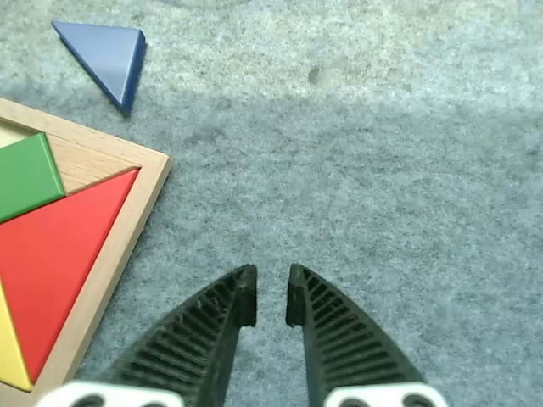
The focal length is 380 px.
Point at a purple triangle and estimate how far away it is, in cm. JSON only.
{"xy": [106, 51], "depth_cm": 19.3}
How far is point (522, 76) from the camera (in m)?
0.208
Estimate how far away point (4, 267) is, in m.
0.159
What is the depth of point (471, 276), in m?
0.173
